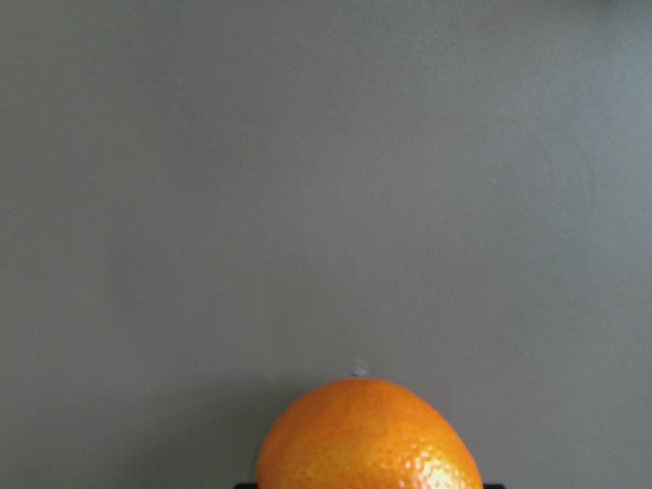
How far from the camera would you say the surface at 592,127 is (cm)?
Approximately 18.0 centimetres
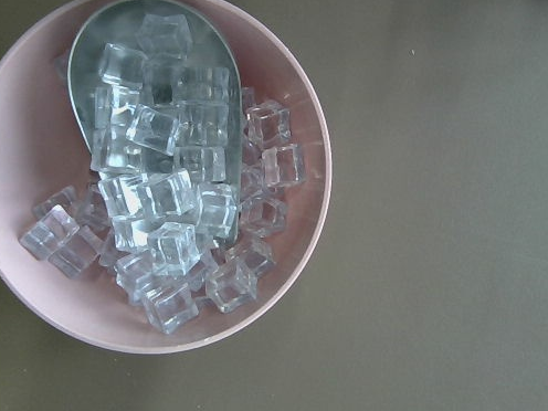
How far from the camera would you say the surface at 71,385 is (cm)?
Approximately 37.5 centimetres
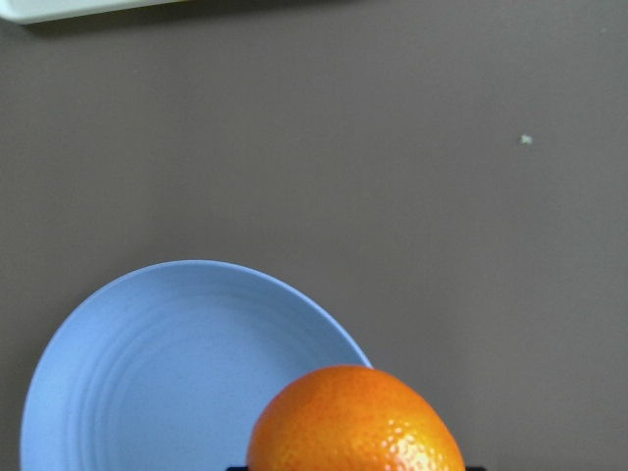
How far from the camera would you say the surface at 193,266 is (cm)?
Approximately 25.2 centimetres
